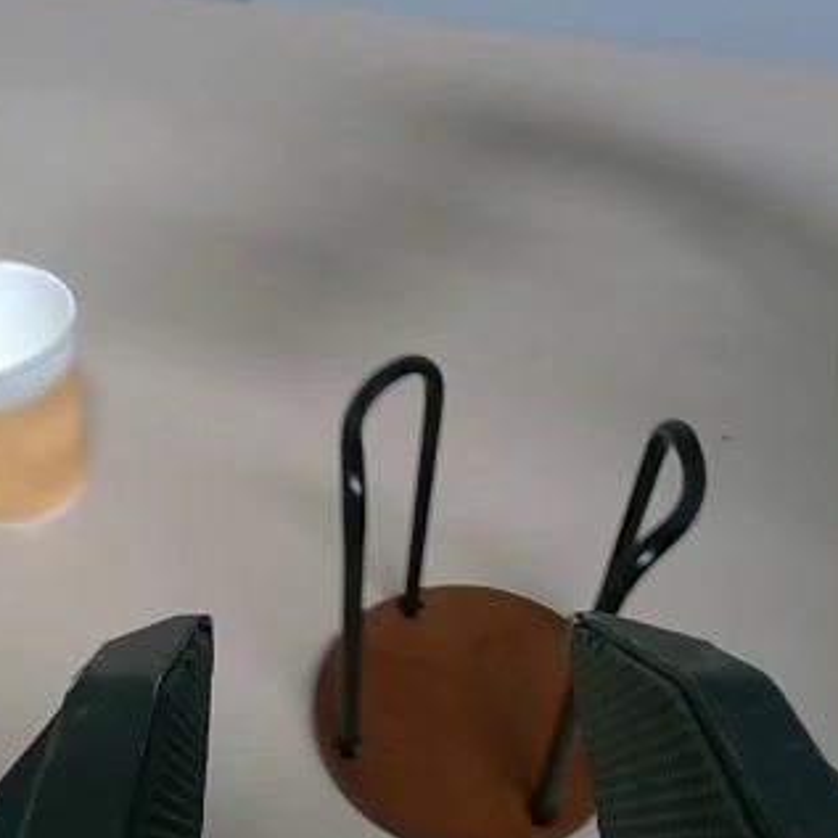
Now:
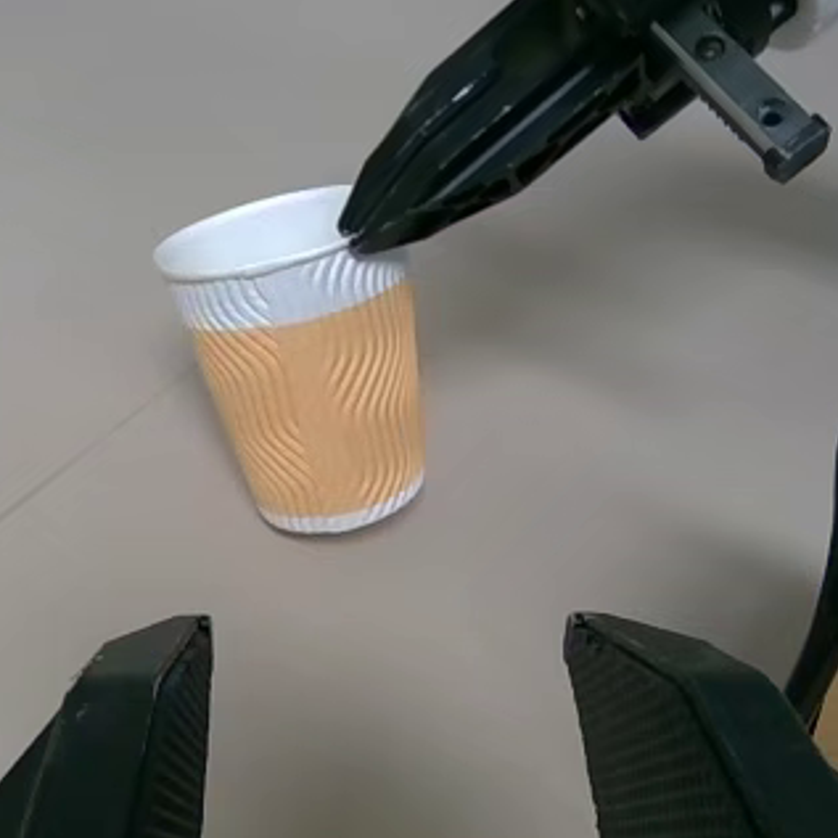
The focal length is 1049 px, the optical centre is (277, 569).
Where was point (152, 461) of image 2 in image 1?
out of view
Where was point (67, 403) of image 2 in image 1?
out of view
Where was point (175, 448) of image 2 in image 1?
out of view
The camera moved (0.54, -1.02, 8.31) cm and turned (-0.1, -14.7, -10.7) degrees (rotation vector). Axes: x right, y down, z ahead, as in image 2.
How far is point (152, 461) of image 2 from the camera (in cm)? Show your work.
Same point in image 1: out of view, so can't triangulate
Depth by eye ≈ 36.5 cm
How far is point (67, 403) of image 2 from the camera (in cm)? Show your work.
Same point in image 1: out of view, so can't triangulate
Depth by eye ≈ 39.2 cm
